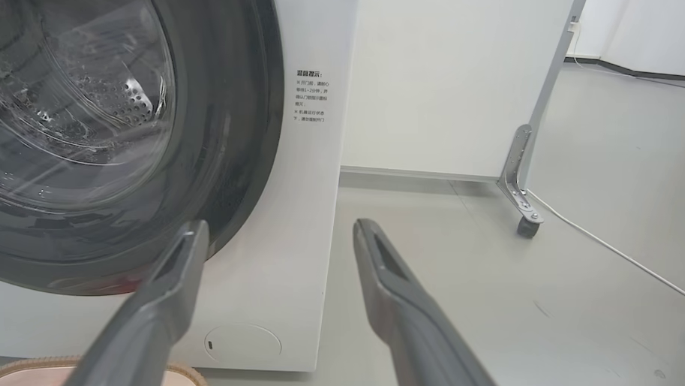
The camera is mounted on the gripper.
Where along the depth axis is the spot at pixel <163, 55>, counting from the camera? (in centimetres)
About 32.2 centimetres.
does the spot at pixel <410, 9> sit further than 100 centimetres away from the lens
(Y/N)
N.
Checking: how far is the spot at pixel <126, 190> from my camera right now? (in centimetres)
About 36.1 centimetres.
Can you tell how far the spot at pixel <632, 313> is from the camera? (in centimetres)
About 77.7 centimetres.
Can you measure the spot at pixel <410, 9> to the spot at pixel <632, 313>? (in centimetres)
About 77.1 centimetres.
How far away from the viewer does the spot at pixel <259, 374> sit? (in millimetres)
About 552 millimetres.
